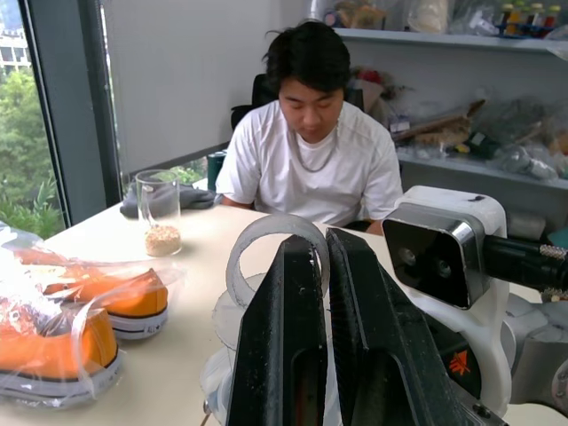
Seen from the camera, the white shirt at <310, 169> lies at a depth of 98 cm.
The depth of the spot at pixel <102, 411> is 31 cm.
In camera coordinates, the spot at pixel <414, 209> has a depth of 15 cm.
